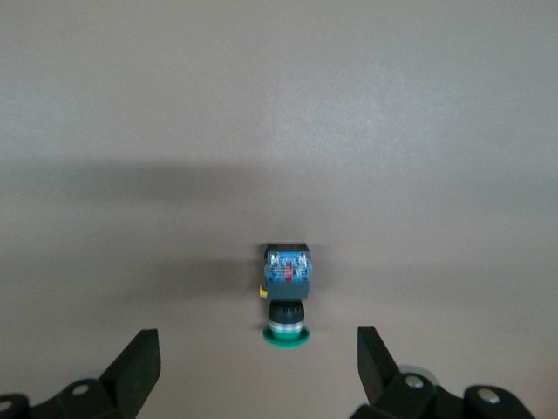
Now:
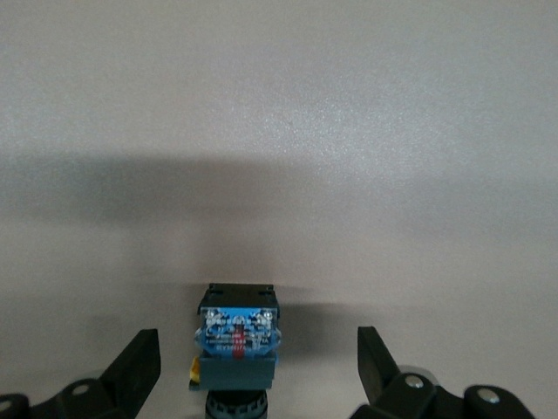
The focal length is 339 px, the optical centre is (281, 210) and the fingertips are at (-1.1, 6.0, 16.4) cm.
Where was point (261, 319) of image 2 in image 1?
[301, 258]
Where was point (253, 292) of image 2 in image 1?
[295, 246]
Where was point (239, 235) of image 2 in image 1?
[287, 213]
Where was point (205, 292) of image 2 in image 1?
[266, 247]
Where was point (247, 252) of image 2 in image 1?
[291, 224]
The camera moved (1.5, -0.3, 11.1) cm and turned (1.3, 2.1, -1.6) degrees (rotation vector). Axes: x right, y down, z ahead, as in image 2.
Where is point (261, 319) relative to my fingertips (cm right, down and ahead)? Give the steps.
Match in image 1: (301, 258)
Lens distortion: small
Corrected for the turn = (301, 258) rotated by (-1.3, -2.1, 1.6) degrees = (287, 266)
Disparity in y = 266 - 319 = -53 px
Pixels from centre = 266 - 210 = 56 px
Depth = (focal length * move down - pixels from centre * move ahead) / disparity = (339 * (-0.3) - 56 * 11.1) / (-53) = (-101.7 - 621.6) / (-53) = -723.3 / (-53) = 13.6 cm
Right of the camera = (x - centre x) * depth / focal length = (261 - 281) * 13.6 / 339 = -0.8 cm
Down from the camera = (y - centre y) * depth / focal length = (319 - 210) * 13.6 / 339 = 4.4 cm
From the fingertips = (right, down, depth) - fingertips = (-0.8, 4.4, 13.6) - (-1.1, 6.0, 16.4) = (0.3, -1.6, -2.8) cm
Between the fingers? no
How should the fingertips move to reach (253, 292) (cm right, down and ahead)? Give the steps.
Match in image 1: (295, 246)
Lens distortion: small
Corrected for the turn = (295, 246) rotated by (-1.3, -2.1, 1.6) degrees = (281, 254)
Disparity in y = 254 - 292 = -38 px
Pixels from centre = 254 - 210 = 44 px
Depth = (focal length * move down - pixels from centre * move ahead) / disparity = (339 * (-0.3) - 44 * 11.1) / (-38) = (-101.7 - 488.4) / (-38) = -590.1 / (-38) = 15.5 cm
Right of the camera = (x - centre x) * depth / focal length = (253 - 281) * 15.5 / 339 = -1.3 cm
Down from the camera = (y - centre y) * depth / focal length = (292 - 210) * 15.5 / 339 = 3.7 cm
From the fingertips = (right, down, depth) - fingertips = (-1.3, 3.7, 15.5) - (-1.1, 6.0, 16.4) = (-0.2, -2.3, -0.9) cm
Between the fingers? no
